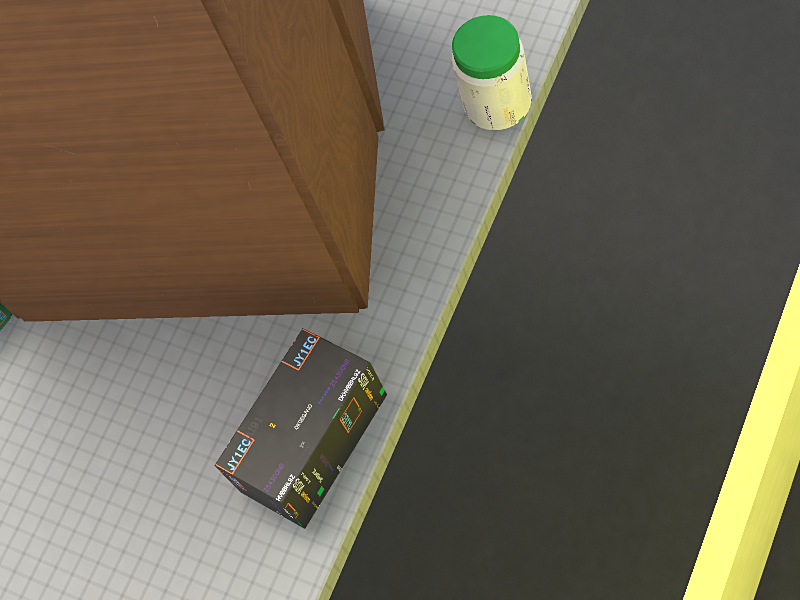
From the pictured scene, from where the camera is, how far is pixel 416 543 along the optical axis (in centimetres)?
203.2

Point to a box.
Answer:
(303,427)

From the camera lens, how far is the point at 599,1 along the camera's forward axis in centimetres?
236.4

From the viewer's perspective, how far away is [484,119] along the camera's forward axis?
3.908 ft

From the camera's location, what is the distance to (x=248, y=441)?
1.052m

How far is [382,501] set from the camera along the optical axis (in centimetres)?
206.7

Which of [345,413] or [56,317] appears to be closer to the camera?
[345,413]

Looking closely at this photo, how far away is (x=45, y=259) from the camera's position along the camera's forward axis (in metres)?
1.095

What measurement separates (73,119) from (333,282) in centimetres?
28.4

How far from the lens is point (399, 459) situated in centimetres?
209.0

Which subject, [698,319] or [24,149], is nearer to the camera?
[24,149]

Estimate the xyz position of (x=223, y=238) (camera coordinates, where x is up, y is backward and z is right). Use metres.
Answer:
(0.046, -1.045, -0.133)

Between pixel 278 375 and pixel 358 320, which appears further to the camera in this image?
pixel 358 320

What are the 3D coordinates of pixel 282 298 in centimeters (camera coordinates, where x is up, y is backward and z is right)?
(0.1, -114.2, -9.7)

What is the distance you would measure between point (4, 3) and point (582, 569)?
4.588 ft

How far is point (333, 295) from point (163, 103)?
0.301 metres

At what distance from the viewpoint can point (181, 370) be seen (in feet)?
3.835

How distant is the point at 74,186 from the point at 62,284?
0.178 m
